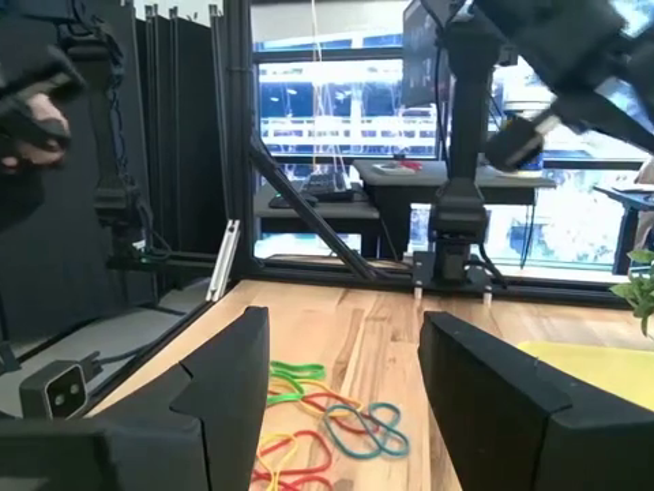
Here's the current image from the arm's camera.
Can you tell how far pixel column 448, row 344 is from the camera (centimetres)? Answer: 8.7
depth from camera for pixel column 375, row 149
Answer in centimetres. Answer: 334.3
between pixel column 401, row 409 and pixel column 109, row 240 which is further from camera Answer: pixel column 109, row 240
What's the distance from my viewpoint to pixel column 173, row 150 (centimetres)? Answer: 244.1
